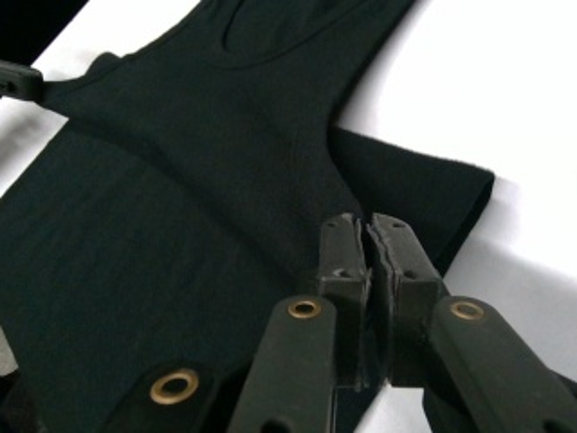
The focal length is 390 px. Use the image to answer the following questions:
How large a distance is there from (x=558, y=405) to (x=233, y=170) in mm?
185

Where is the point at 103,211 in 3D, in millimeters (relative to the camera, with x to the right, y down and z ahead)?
(-125, -3, 277)

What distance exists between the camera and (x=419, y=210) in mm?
146

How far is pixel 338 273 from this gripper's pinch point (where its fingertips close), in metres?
0.033

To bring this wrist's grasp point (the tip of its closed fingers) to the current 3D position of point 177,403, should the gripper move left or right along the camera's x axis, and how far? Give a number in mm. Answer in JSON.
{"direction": "left", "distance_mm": 34}

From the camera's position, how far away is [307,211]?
17.5 centimetres

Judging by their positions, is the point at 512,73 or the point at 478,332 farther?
the point at 512,73

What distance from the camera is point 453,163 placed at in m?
0.148

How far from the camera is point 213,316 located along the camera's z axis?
18.3 cm

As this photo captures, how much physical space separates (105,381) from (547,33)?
25.8 cm

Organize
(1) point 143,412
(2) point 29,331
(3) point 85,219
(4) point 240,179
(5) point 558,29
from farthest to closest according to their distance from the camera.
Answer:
(3) point 85,219 → (2) point 29,331 → (4) point 240,179 → (5) point 558,29 → (1) point 143,412

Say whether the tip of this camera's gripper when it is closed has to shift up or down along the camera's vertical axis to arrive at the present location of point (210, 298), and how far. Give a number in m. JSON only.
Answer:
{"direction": "down", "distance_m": 0.032}

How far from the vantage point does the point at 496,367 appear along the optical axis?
0.174 ft

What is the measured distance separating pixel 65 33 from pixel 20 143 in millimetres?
193

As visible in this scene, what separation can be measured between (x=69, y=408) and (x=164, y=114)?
0.596 ft

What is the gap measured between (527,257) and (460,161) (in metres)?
0.046

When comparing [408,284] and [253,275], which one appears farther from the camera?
[253,275]

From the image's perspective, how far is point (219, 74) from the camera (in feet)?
0.887

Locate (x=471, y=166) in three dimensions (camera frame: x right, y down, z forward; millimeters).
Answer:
(69, -19, 142)

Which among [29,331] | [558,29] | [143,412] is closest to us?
[143,412]

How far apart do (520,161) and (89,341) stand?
227mm

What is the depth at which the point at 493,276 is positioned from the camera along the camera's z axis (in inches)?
4.99

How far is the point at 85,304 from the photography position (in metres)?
0.237

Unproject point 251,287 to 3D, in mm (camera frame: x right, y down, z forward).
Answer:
(-16, 32, 178)

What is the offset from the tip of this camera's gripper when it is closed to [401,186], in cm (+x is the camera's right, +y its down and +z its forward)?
(2.8, -1.9, 4.8)

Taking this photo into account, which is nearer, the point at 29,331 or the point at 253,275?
the point at 253,275

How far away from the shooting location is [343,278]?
0.254ft
